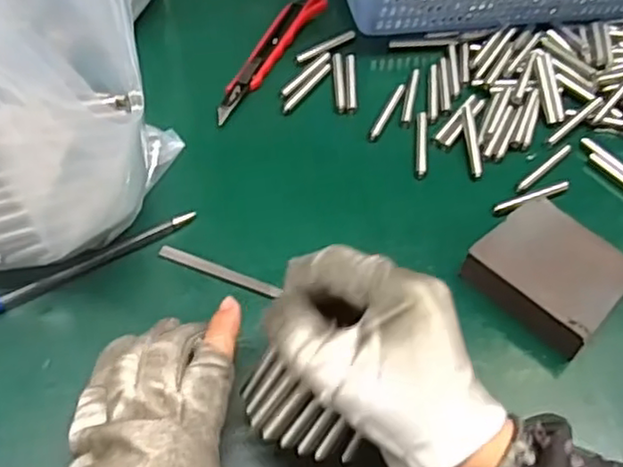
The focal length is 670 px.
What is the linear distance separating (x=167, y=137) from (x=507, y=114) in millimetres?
244

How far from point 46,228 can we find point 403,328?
0.187 meters

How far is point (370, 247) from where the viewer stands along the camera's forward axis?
0.422 meters

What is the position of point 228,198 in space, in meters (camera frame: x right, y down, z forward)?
(-0.054, -0.023, 0.441)

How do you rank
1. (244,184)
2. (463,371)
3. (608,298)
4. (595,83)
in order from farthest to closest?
(595,83), (244,184), (608,298), (463,371)

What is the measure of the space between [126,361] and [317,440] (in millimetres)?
101

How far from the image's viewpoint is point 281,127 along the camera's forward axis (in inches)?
18.89

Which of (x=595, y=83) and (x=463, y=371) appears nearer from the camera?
(x=463, y=371)

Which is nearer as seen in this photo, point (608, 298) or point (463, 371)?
point (463, 371)

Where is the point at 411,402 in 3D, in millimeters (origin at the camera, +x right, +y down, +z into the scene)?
(40, 68, 269)

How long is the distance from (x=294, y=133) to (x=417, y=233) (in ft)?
0.390

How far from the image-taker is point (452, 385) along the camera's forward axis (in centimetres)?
27.5

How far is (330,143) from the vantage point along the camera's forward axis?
1.559 feet

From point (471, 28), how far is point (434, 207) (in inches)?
7.42

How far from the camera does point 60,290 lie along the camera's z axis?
15.32 inches

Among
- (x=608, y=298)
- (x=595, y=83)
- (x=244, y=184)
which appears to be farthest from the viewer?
(x=595, y=83)

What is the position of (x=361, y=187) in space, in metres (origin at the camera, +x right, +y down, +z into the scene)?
(0.034, -0.031, 0.453)

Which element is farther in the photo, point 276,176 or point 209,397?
point 276,176

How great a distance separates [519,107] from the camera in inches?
19.39

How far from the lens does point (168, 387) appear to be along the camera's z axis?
308mm

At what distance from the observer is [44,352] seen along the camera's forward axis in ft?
1.199

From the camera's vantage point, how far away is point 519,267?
1.260 ft

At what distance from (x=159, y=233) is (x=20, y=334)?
3.75 inches
